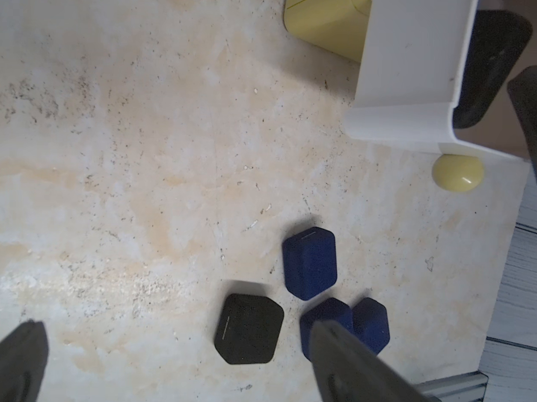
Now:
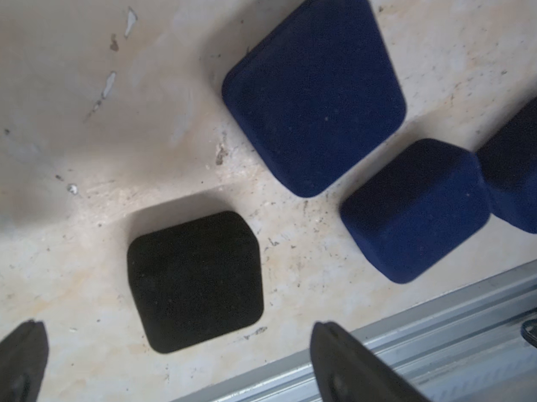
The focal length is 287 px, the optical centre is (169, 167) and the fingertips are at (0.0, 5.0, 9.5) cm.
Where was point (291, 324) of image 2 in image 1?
[262, 388]
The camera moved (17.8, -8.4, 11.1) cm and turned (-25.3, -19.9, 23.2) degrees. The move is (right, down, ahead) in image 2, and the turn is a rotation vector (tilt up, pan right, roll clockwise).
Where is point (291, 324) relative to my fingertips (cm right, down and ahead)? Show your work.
Same point in image 1: (262, 388)
Lens distortion: small
Without the rotation = (262, 388) rotated by (25.3, 19.9, -23.2) degrees = (421, 186)
Parallax in y = 186 − 324 = -138 px
Pixels from centre = 186 − 167 = 19 px
Depth = (focal length × move down − pixels from centre × move ahead) ÷ parallax = (287 × (-8.4) − 19 × 11.1) ÷ (-138) = (-2410.8 − 210.9) ÷ (-138) = -2621.7 ÷ (-138) = 19.0 cm
Right of the camera ≈ 8.0 cm
Down from the camera ≈ 9.7 cm
From the fingertips = (right, down, depth) − fingertips = (8.0, 9.7, 19.0) − (0.0, 5.0, 9.5) = (8.0, 4.7, 9.5) cm
Between the fingers? no
